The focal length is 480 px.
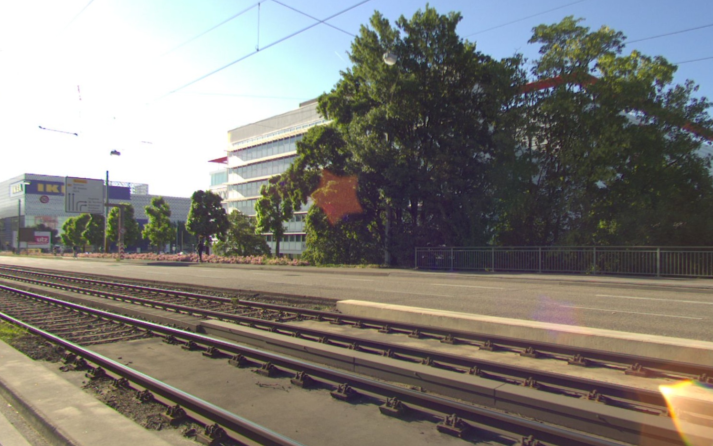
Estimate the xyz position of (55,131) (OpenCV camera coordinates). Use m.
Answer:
(-11.05, -3.25, 18.32)

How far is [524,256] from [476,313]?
58.5ft

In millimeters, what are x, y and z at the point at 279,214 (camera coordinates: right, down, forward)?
(-6052, -644, 38308)

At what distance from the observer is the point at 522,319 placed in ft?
30.5

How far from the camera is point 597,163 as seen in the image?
77.1ft

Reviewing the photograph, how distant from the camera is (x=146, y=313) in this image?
34.8 ft

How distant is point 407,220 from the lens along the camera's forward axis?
1392 inches

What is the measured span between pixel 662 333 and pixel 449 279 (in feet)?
42.8

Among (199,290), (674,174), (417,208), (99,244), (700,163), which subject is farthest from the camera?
(99,244)

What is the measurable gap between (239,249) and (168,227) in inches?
673

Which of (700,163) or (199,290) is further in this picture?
(700,163)

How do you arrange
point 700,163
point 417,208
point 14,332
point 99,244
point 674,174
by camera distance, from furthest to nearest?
point 99,244 > point 417,208 > point 674,174 > point 700,163 > point 14,332

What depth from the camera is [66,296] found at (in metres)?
14.5

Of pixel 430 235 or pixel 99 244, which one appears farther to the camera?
pixel 99 244

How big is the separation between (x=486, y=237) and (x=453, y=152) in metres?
5.27

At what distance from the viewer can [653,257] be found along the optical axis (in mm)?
18968

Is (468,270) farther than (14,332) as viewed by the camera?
Yes

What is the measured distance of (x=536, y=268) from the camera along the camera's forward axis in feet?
84.8

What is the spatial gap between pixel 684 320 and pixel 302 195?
22758mm

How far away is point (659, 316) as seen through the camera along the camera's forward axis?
380 inches

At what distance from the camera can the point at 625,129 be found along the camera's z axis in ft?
88.1

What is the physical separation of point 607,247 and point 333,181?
15.8 metres

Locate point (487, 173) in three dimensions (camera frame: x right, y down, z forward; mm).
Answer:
(7730, -2813, 27670)
